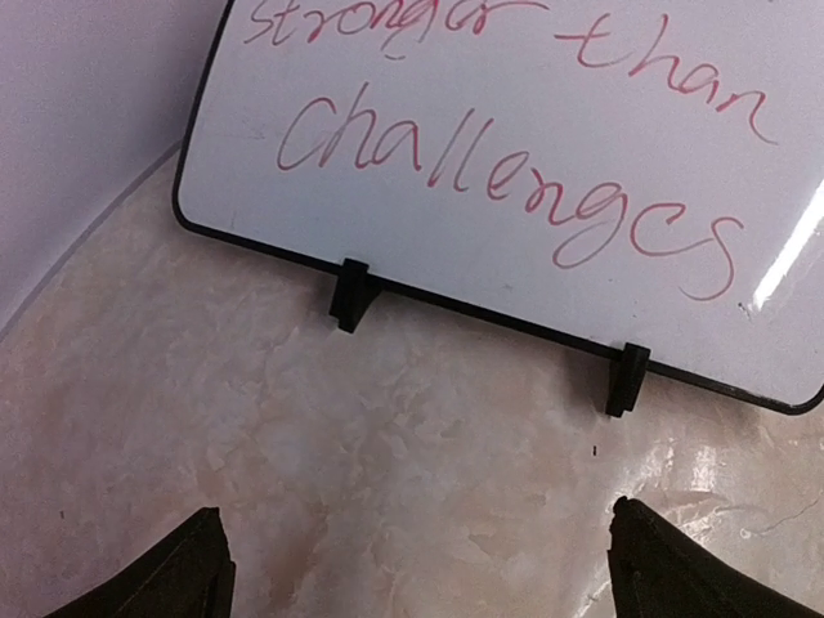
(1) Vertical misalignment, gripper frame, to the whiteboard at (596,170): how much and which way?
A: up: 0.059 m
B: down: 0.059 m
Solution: A
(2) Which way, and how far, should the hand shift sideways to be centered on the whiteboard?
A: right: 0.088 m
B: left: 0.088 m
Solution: A
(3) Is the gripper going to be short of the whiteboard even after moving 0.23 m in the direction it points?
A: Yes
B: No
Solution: B
